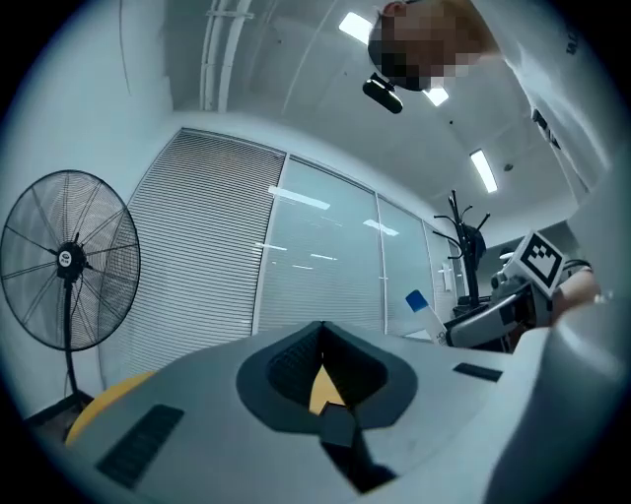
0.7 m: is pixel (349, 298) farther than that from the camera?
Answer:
yes
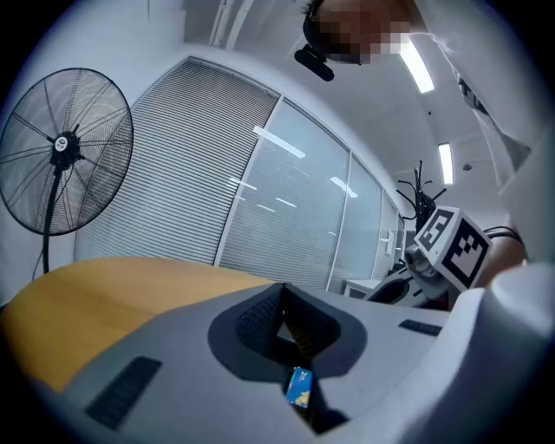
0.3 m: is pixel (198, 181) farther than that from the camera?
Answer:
yes
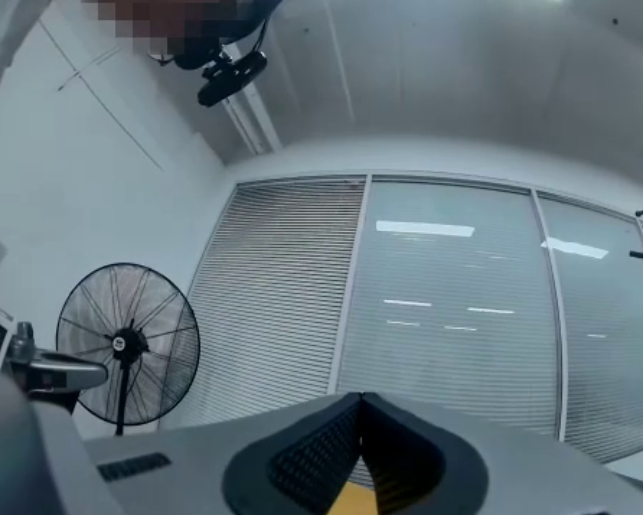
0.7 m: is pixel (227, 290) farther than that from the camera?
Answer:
yes
